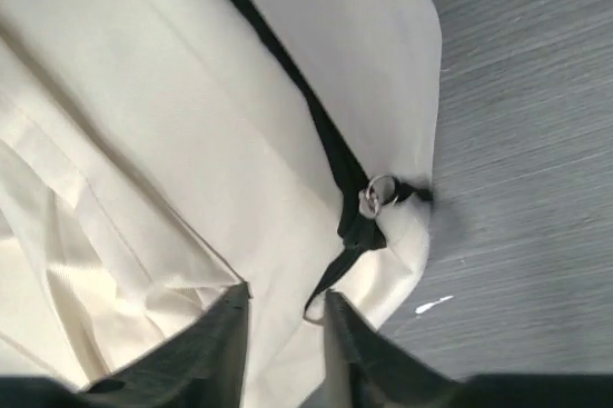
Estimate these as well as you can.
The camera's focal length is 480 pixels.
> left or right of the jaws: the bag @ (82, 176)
left
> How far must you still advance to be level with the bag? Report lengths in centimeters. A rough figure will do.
10 centimetres
